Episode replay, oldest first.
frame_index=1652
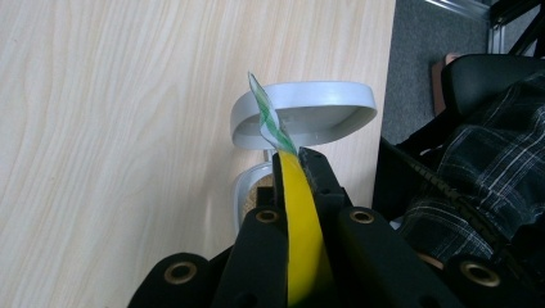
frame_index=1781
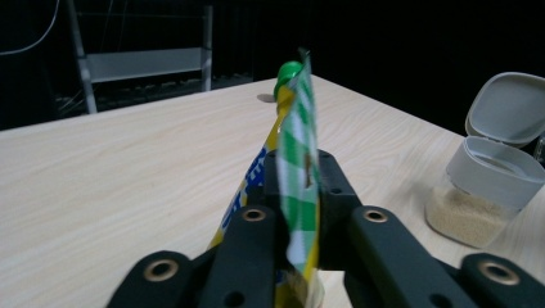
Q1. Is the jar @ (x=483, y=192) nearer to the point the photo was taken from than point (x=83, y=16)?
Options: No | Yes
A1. Yes

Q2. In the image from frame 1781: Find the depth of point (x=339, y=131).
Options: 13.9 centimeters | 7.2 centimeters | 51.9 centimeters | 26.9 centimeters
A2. 51.9 centimeters

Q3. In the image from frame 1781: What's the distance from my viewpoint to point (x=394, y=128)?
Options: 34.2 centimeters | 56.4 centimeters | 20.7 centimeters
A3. 56.4 centimeters

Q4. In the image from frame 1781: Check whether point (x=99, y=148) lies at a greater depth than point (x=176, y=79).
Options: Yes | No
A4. No

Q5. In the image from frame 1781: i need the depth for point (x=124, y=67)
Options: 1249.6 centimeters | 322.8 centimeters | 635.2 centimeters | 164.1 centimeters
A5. 164.1 centimeters

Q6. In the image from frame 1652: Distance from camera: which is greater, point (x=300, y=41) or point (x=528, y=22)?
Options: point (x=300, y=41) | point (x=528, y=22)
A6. point (x=528, y=22)

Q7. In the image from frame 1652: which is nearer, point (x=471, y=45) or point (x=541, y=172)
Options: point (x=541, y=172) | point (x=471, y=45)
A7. point (x=541, y=172)

